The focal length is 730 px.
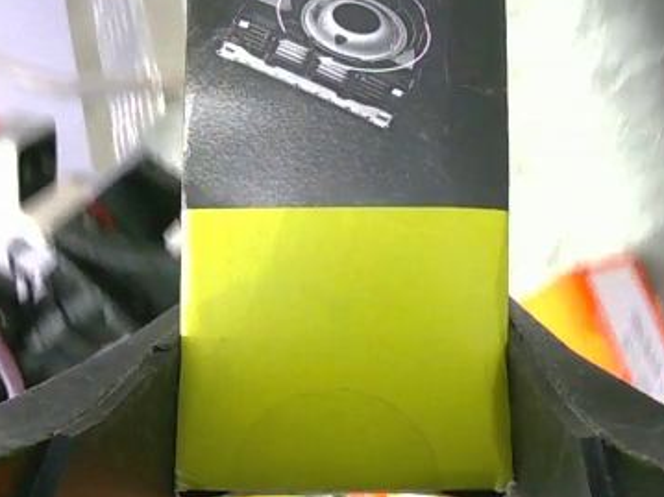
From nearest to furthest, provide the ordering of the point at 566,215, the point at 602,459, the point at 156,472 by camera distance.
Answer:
the point at 602,459 < the point at 156,472 < the point at 566,215

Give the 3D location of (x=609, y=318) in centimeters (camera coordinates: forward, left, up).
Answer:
(20.3, -7.9, -2.0)

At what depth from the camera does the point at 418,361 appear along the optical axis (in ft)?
0.370

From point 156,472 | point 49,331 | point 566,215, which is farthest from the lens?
point 49,331

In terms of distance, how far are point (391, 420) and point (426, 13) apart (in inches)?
2.58

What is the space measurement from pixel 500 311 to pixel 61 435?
66 millimetres

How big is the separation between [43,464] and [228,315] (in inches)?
1.85

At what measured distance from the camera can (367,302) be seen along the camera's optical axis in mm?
113

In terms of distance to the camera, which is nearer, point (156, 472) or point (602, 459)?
point (602, 459)

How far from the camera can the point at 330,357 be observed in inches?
4.45

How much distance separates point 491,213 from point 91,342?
0.371 m

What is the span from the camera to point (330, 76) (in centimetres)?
11.7

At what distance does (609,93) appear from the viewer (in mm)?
218

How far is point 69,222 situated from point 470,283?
31.4cm

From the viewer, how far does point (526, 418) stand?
0.098 metres

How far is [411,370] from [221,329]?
0.099 ft

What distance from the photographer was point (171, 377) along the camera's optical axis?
0.350 ft

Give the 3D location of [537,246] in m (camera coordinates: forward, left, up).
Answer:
(0.261, -0.075, 0.001)

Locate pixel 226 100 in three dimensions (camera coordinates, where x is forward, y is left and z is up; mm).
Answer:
(117, 17, 24)

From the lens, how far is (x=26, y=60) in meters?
0.940

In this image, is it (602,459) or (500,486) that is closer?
(602,459)

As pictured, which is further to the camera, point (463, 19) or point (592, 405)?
point (463, 19)

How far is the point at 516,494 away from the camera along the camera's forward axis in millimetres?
105
